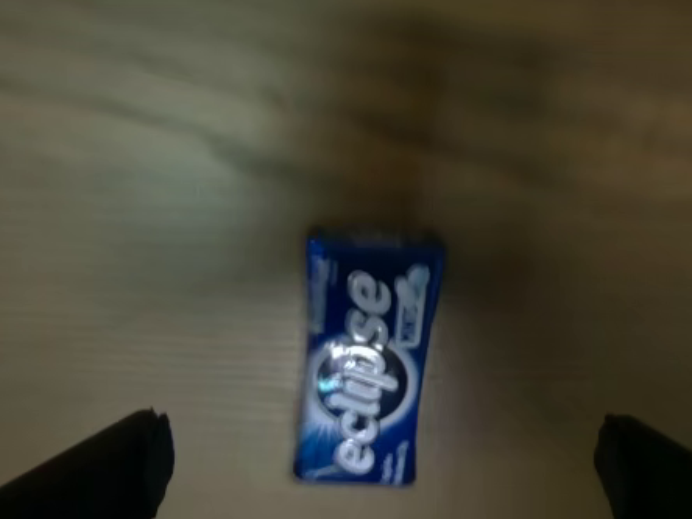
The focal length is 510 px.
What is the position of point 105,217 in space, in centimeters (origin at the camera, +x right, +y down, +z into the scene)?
(-7.1, -1.2, 15.7)

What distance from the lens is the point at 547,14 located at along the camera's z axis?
0.14 m

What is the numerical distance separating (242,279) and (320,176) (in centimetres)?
4.0

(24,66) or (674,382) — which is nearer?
(24,66)

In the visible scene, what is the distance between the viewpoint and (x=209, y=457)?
17.6 centimetres

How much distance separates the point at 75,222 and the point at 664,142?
181mm

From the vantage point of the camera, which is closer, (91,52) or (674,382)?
(91,52)

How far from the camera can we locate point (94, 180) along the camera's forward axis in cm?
15.5

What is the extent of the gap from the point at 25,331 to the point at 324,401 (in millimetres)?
97

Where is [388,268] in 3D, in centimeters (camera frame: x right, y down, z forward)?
(1.2, 0.2, 13.6)

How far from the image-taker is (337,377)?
0.462ft

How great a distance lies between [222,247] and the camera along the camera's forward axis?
15.9 centimetres

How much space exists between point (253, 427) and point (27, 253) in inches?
3.45

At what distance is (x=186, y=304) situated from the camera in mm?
163

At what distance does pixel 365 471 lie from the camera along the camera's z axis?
5.85 inches

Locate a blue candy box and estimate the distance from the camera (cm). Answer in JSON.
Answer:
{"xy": [367, 356], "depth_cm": 13.9}

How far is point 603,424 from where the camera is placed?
0.17 meters

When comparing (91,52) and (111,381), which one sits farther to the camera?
(111,381)
